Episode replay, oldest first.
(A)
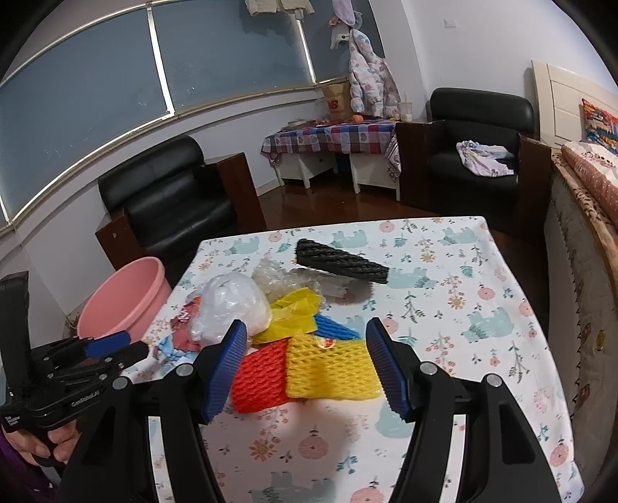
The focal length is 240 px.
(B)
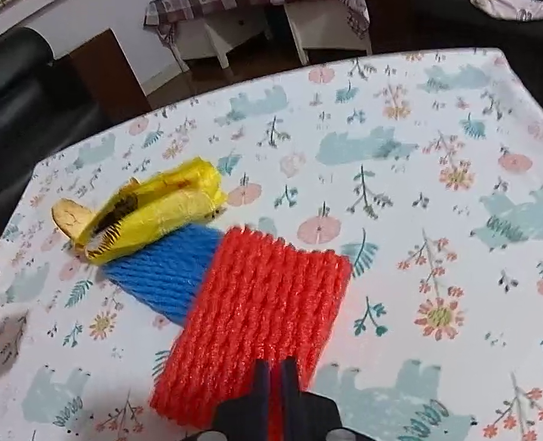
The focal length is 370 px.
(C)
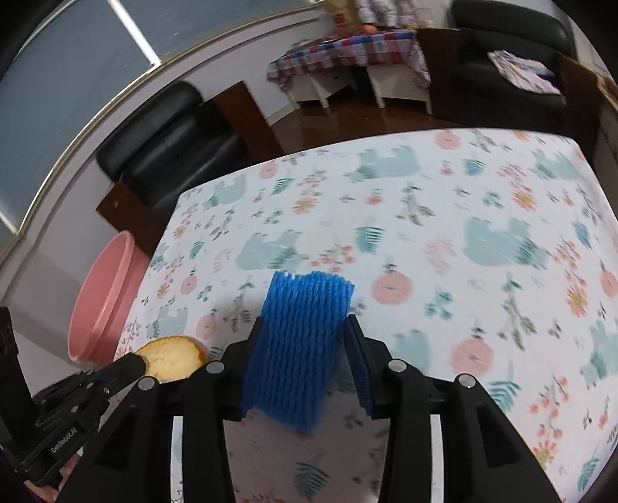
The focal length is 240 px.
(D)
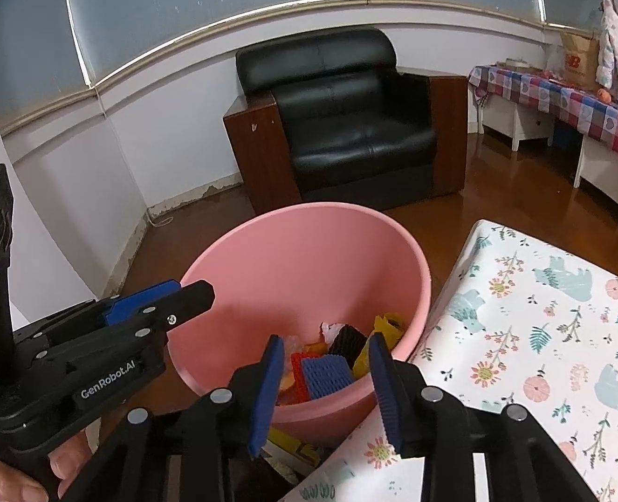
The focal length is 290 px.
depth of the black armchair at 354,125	42.6 inches
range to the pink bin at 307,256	13.1 inches
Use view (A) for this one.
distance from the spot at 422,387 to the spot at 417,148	54.2 inches
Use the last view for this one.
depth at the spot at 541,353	6.1 inches
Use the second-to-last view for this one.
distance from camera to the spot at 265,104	65.5 inches
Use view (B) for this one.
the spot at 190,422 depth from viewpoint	4.8 inches
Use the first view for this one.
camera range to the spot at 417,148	44.0 inches
